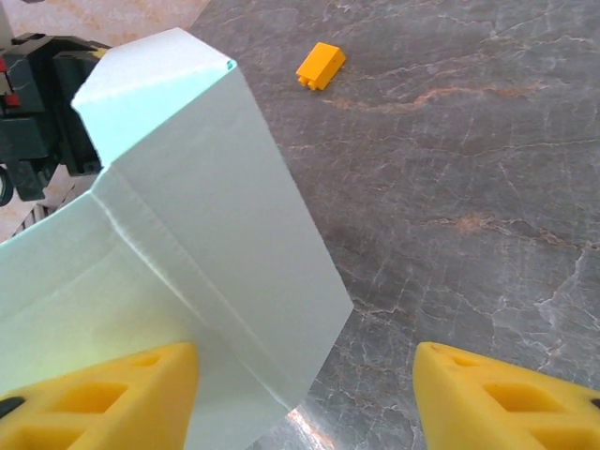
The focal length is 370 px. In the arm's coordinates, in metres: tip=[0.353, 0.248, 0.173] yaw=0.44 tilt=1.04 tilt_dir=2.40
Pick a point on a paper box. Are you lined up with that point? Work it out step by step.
Paper box: at (192, 243)
Spot straight below the gripper: (448, 385)
Offset right in the picture ≈ -0.011 m
Offset up in the picture ≈ 0.023 m
Picture right, in the arm's axes = (cos(yaw), sin(yaw)) = (cos(0.44), sin(0.44)) = (0.905, 0.426)
Picture up, in the arm's axes = (-sin(yaw), cos(yaw)) = (-0.426, 0.905)
Move = offset right × picture right + offset up × picture up = -0.011 × (0.905, 0.426) + 0.023 × (-0.426, 0.905) = (-0.020, 0.016) m
New position = tip + move = (0.353, 0.248) + (-0.020, 0.016) = (0.333, 0.264) m
Length of the move = √((-0.020)² + 0.016²) = 0.026 m
Lined up (within 0.02 m)? 0.026 ≥ 0.02, so no
